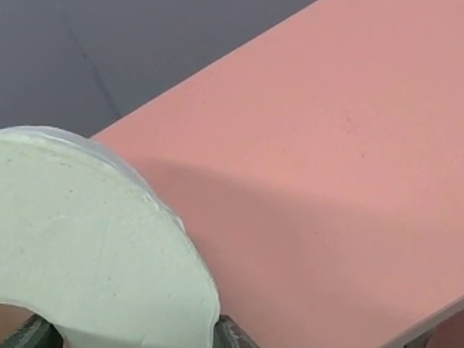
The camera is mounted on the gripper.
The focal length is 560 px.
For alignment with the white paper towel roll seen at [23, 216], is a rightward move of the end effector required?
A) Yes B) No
B)
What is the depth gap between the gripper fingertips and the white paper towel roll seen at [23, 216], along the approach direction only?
0.005 m.
